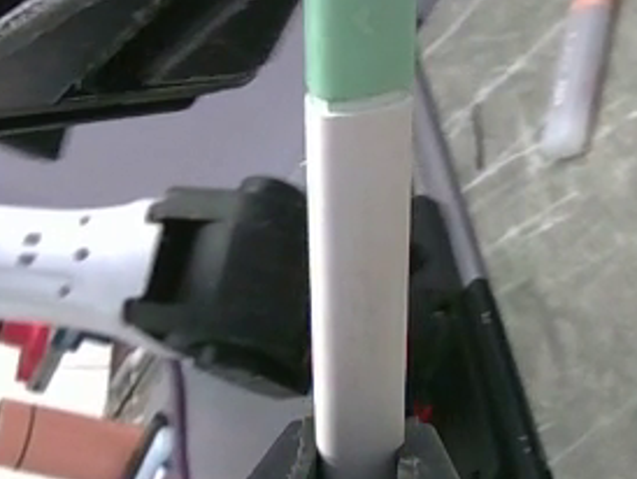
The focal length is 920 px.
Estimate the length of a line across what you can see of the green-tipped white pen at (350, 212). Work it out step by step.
True size ≈ 1.2 cm
Edge pixels: (310, 212), (410, 214)
Apparent size = √((410 - 310)² + (214 - 212)²) = 100 px
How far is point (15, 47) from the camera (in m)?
0.12
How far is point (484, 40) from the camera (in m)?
0.54
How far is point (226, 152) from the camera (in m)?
0.71
